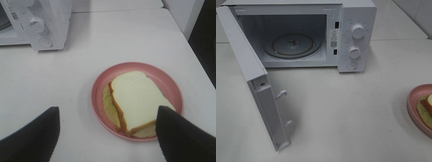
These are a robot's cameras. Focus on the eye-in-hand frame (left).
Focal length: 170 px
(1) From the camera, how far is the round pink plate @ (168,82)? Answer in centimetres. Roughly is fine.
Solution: 42 centimetres
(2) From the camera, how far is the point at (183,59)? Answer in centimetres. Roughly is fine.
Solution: 50 centimetres
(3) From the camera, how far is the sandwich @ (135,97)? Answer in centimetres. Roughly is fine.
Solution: 36 centimetres
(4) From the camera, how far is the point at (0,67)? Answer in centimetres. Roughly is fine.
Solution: 50 centimetres
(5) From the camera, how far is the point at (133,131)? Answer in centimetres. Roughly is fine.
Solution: 32 centimetres
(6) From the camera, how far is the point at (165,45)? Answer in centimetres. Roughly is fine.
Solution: 54 centimetres
